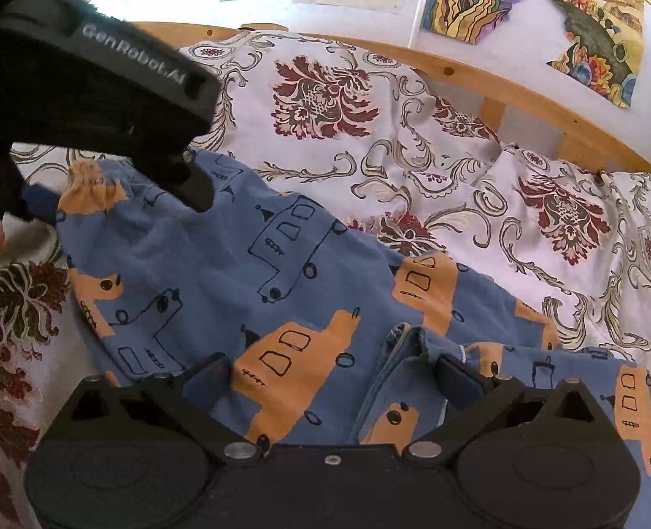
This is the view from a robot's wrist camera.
Prompt: In this picture, how far from the camera is the floral bedspread at (414,131)? [inches]
Response: 18

Prompt: Which one is more distant from the lens: the wooden bed rail at (489,82) or point (284,130)?
Response: wooden bed rail at (489,82)

Prompt: Is point (277,157) set back farther from the camera than point (187,232)? (Y/N)
Response: Y

Prompt: Report the depth value at point (230,246). [inches]
Response: 7

Prompt: What's the camera's distance to point (392,41)? [inches]
Response: 23

Prompt: Checking: how far is point (567,239) from my camera right now? [inches]
Response: 12

Prompt: Judge whether point (565,411) lies more than 4.2 in away from the camera. (Y/N)
Response: N

